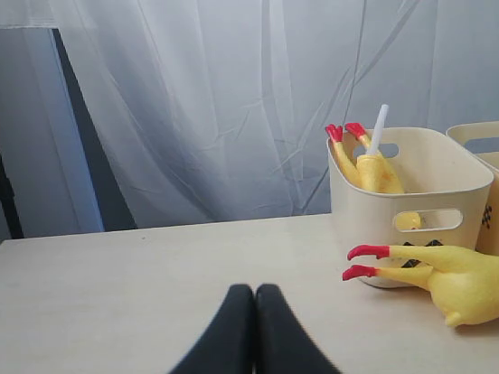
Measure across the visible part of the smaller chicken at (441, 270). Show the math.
Real size ~ 7.4 cm
Endpoints: (441, 311), (442, 246)
Size in the image = sqrt((442 - 441)**2 + (311 - 246)**2) = 65 px
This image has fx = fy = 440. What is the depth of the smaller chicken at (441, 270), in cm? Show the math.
Distance = focal length * real size / size in the image = 440 * 7.4 / 65 = 50.1 cm
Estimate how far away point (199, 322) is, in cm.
55.5
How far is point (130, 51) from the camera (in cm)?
83.4
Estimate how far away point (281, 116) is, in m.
0.859
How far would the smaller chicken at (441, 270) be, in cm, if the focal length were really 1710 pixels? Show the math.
Distance = focal length * real size / size in the image = 1710 * 7.4 / 65 = 194.7 cm
